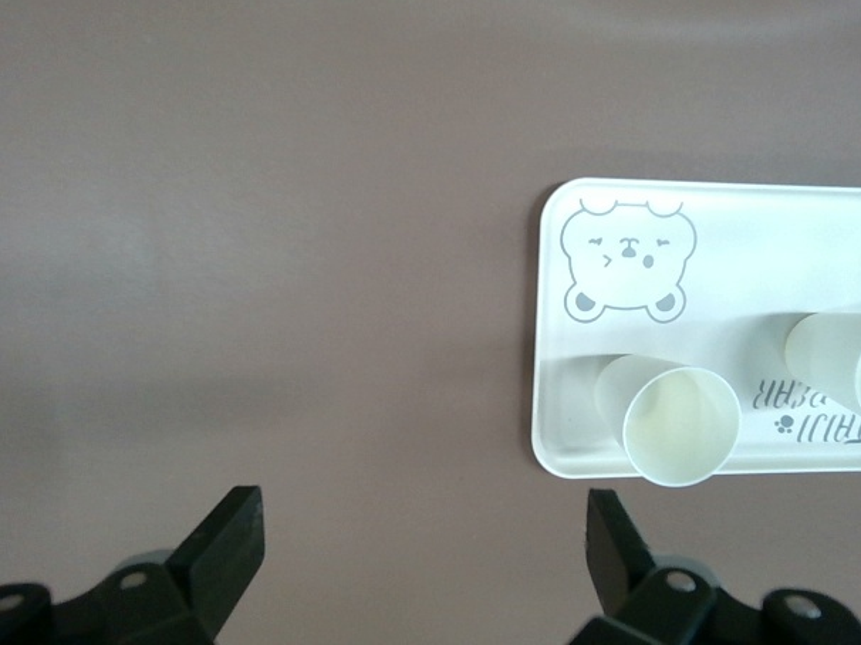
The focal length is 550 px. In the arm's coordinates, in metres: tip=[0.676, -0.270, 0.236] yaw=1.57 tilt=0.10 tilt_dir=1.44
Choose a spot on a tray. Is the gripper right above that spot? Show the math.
Tray: at (753, 249)
Where the gripper would land: (413, 363)
Offset right in the picture ≈ 0.258 m
Offset up in the picture ≈ 0.077 m
Picture right, in the arm's axes = (cos(yaw), sin(yaw)) = (cos(1.57), sin(1.57)) = (0.001, 1.000)
Picture up, in the arm's axes = (-sin(yaw), cos(yaw)) = (-1.000, 0.001)
Move = offset right · picture right + offset up · picture up = 0.258 · (0.001, 1.000) + 0.077 · (-1.000, 0.001) = (-0.077, 0.258) m
Goal = tip + move = (0.676, -0.270) + (-0.077, 0.258) = (0.599, -0.012) m
Distance to move = √((-0.077)² + 0.258²) = 0.269 m
Lined up (within 0.02 m)? 0.269 ≥ 0.02, so no
